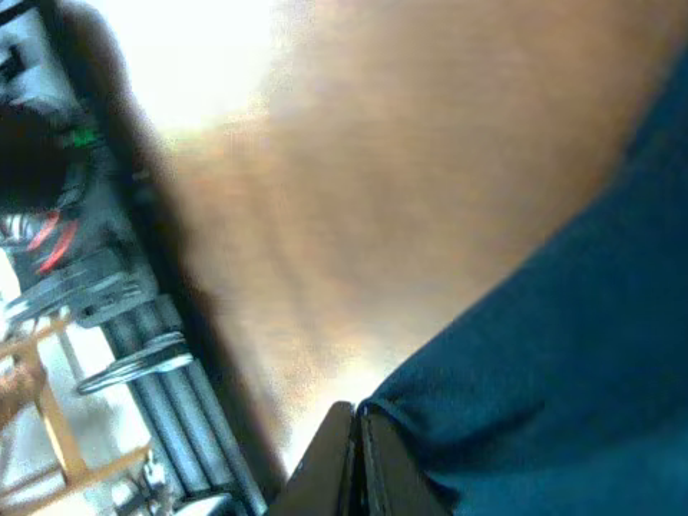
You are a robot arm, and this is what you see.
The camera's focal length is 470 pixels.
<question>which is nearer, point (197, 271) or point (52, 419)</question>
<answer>point (197, 271)</answer>
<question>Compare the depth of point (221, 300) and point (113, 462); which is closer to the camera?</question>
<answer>point (221, 300)</answer>
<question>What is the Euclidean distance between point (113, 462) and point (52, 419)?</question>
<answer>20.0 cm</answer>
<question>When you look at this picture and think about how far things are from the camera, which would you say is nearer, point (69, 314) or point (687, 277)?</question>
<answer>point (687, 277)</answer>
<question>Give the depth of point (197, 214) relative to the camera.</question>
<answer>28.5 cm</answer>
